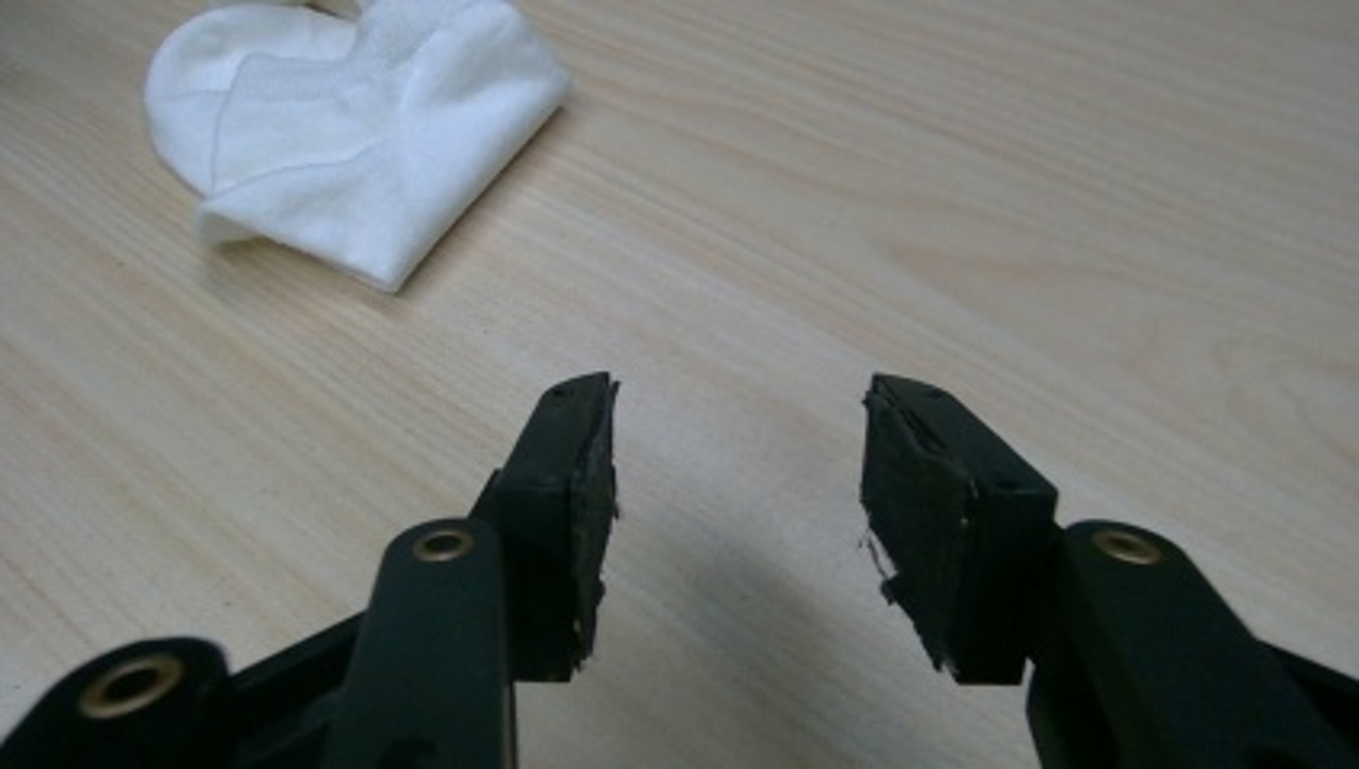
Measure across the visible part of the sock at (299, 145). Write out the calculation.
True size ~ 9.7 cm
Opposite edges: (155, 145), (524, 145)
Size in pixels = 524 - 155 = 369 px
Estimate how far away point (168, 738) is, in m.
0.050
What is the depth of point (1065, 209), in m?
0.181
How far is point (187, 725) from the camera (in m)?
0.051
